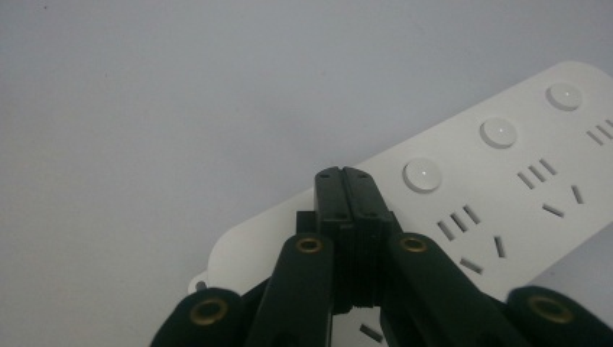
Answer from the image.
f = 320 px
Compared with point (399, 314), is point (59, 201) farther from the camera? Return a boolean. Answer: true
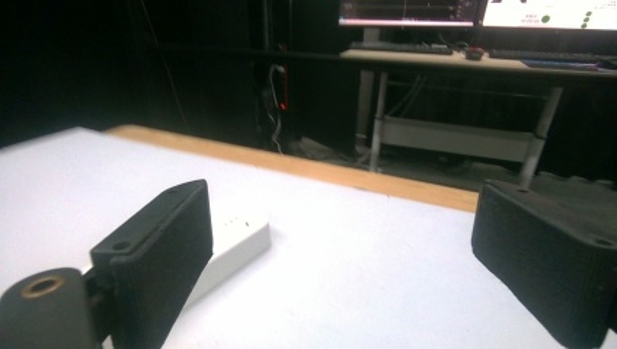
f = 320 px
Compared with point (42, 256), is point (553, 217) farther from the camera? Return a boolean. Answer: false
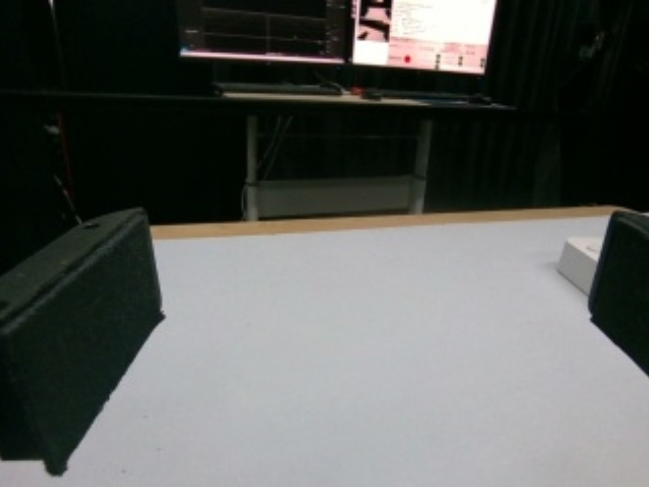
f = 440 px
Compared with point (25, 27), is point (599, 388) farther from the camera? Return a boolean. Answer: false
